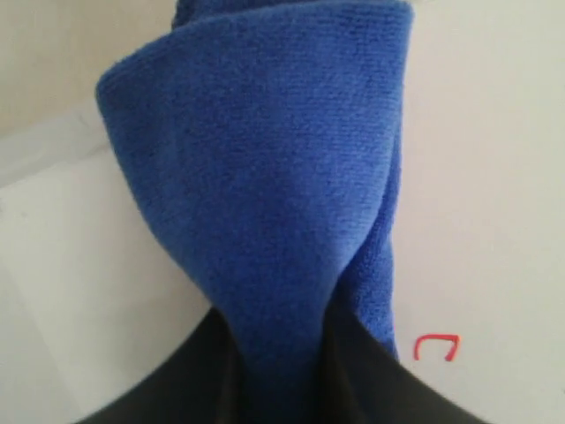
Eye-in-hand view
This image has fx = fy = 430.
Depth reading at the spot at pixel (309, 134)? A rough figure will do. approximately 84 mm
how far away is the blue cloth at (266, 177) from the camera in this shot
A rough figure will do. approximately 83 mm
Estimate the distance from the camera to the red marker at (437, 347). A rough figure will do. approximately 146 mm
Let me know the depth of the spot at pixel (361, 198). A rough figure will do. approximately 89 mm
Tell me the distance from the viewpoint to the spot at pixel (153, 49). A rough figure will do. approximately 85 mm
